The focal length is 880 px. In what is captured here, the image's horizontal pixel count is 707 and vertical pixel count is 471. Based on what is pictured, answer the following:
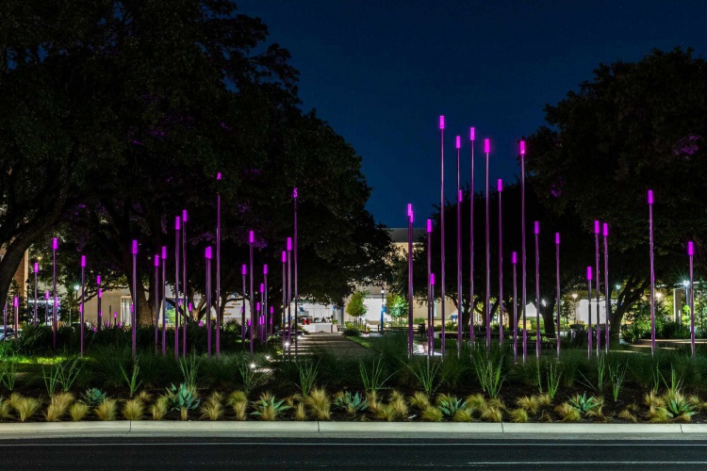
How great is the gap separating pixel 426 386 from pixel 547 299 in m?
36.9

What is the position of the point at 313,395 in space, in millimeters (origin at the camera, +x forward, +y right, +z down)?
(14227, -645, 2572)

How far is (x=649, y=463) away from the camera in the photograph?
10328mm

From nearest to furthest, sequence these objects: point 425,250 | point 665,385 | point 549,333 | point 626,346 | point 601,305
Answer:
point 665,385 → point 626,346 → point 549,333 → point 425,250 → point 601,305

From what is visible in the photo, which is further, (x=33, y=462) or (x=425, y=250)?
(x=425, y=250)

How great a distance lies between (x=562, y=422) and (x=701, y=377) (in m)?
3.81

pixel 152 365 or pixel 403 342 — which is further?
pixel 403 342

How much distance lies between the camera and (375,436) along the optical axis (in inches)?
507

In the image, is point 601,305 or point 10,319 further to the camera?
point 601,305

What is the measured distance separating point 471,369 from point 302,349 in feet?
68.4

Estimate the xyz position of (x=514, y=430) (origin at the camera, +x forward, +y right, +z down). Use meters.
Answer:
(13.32, 2.42, 2.93)

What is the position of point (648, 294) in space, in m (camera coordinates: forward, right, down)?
(56.78, 18.93, 3.79)

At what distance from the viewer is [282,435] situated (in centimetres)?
1294

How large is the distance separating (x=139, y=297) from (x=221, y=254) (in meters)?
10.9

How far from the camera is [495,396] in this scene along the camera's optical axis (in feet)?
47.7

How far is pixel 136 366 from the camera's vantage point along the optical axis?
1500cm

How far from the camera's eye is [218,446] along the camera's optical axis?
11781mm

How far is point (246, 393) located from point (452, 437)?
3.80m

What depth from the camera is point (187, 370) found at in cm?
1540

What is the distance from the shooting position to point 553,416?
13914 mm

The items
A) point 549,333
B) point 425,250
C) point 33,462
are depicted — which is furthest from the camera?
point 425,250

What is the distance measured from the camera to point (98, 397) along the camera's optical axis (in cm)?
1398

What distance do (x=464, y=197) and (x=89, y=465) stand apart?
40.6 metres
